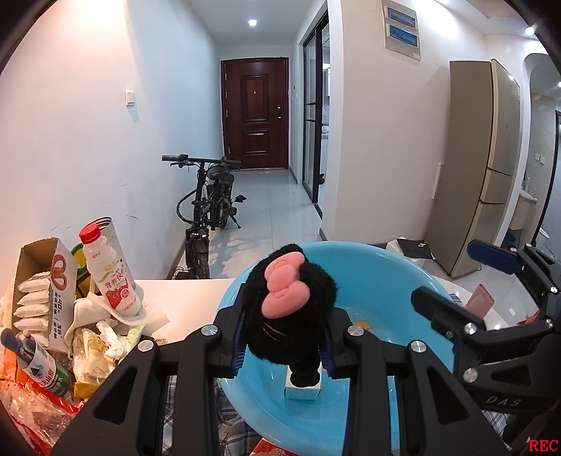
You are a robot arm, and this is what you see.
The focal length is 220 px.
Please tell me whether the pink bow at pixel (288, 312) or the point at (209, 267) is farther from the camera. It would be the point at (209, 267).
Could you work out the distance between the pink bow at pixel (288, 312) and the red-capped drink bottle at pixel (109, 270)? About 35 centimeters, straight-line.
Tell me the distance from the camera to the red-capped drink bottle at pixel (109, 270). That's 27 centimeters.
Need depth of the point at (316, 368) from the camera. Its depth is about 10 centimeters.
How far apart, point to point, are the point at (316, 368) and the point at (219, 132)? I'd say 368 centimeters.
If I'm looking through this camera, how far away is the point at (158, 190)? 130 centimeters.
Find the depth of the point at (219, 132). About 318 centimeters from the camera.
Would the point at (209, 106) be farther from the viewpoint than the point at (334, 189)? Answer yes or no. Yes
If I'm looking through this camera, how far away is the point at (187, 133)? Roughly 176 centimeters from the viewpoint.
